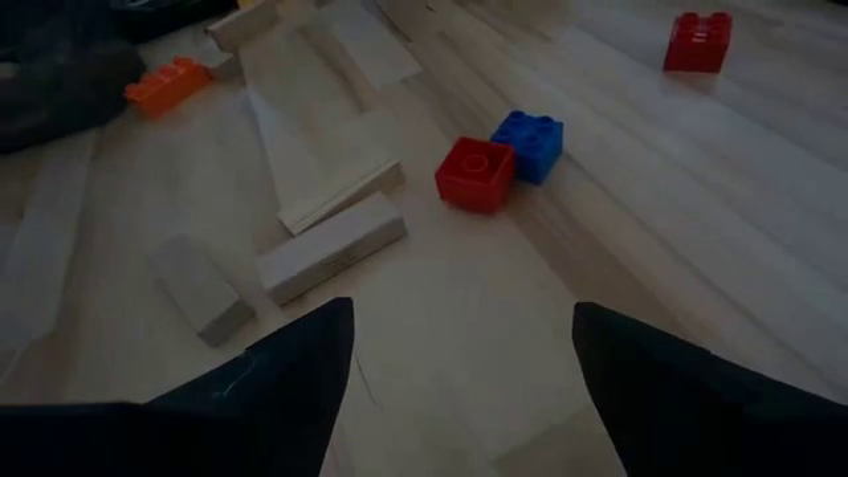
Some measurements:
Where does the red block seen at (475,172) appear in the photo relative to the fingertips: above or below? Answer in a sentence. In the photo, the red block seen at (475,172) is above the fingertips.
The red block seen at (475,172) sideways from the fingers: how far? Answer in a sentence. The arm's lateral step to align the jaws with the red block seen at (475,172) is 1.3 centimetres right.
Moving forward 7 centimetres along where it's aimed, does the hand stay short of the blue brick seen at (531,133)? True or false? True.
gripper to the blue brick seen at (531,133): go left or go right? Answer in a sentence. The side of the gripper that the blue brick seen at (531,133) is on is the right.
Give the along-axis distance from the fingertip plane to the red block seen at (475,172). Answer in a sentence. The axial distance from the jaws to the red block seen at (475,172) is 12.0 centimetres.
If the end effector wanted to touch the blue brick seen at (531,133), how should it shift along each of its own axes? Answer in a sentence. Using the gripper's own axes, the move from the fingertips to the blue brick seen at (531,133) is 4.5 centimetres right, 2.9 centimetres up and 14.0 centimetres forward.
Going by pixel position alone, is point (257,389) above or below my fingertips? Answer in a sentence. In the image, point (257,389) is below the fingertips.
